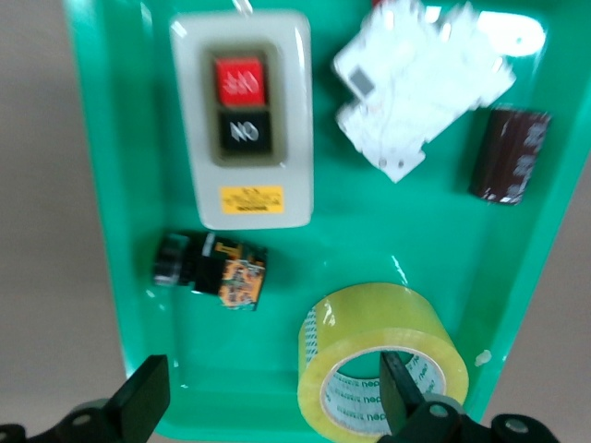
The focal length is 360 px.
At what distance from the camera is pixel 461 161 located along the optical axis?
0.715ft

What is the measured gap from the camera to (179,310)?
0.26m

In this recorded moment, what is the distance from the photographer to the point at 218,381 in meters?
0.29

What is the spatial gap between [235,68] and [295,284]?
15.2 centimetres

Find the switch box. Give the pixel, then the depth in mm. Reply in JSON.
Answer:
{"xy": [243, 121], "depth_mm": 158}

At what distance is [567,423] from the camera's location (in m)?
0.32

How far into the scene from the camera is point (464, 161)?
218mm

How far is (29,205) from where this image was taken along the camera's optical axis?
22.7 cm

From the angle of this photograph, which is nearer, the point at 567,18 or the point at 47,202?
the point at 567,18

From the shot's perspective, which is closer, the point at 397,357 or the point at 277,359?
the point at 397,357

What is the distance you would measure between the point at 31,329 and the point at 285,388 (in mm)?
200

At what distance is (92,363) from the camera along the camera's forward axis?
281 mm

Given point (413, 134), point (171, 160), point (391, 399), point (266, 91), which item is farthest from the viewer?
point (171, 160)

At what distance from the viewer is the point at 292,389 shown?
0.967ft

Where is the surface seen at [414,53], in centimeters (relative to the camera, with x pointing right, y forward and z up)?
(5.3, 16.2, 7.8)

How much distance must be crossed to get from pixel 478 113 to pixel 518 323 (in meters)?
0.14

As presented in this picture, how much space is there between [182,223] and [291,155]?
104 millimetres

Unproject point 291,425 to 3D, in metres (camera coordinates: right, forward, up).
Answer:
(-0.006, 0.279, -0.157)
